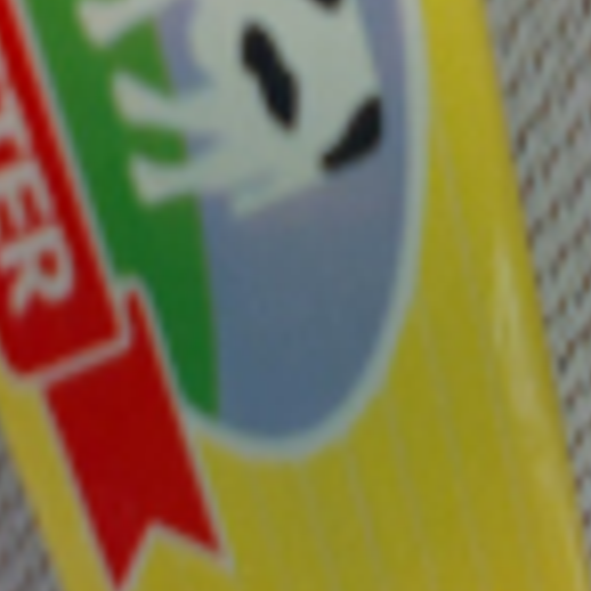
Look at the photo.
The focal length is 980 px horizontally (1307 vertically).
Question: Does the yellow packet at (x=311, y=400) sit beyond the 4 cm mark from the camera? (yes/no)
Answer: Yes

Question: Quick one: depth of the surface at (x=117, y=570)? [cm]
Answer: Roughly 7.0 cm

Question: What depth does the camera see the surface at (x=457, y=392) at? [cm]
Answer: Roughly 6.4 cm

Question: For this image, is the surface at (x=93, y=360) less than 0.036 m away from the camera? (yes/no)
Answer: No

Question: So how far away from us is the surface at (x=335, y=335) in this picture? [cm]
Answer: Roughly 6.3 cm

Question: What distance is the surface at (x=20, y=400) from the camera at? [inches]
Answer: Roughly 2.6 in

